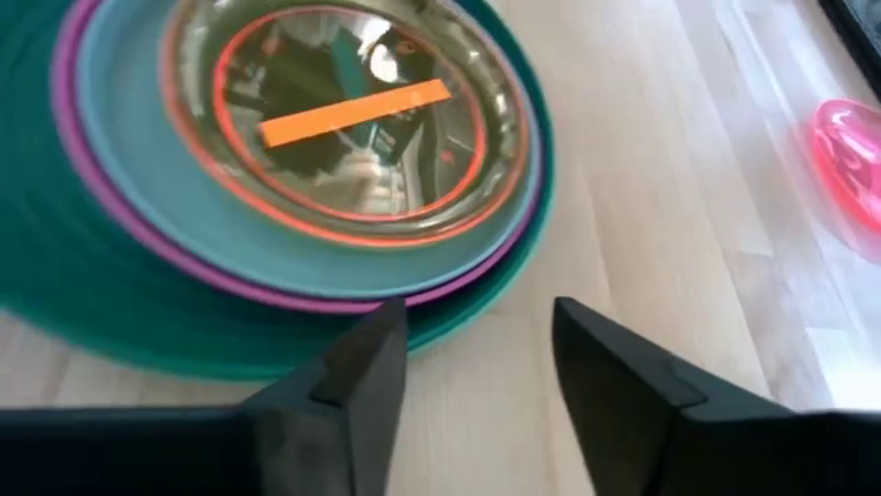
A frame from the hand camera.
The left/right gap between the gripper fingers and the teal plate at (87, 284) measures 4.8in left.
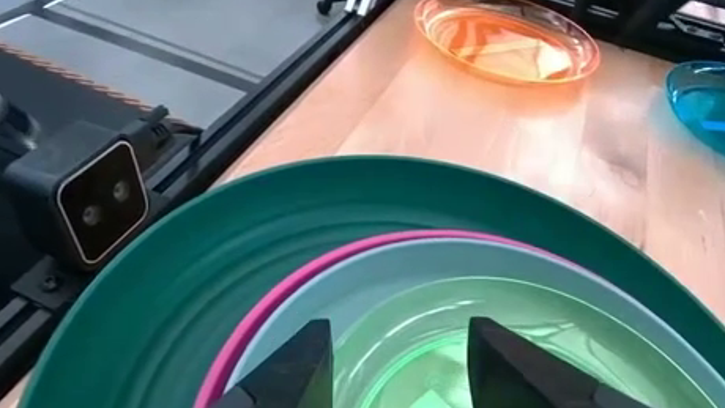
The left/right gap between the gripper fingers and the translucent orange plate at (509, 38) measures 5.0in right.
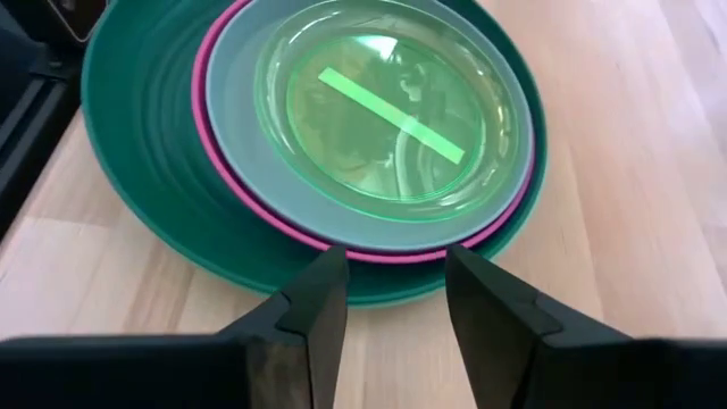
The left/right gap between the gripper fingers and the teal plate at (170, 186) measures 4.1in left.
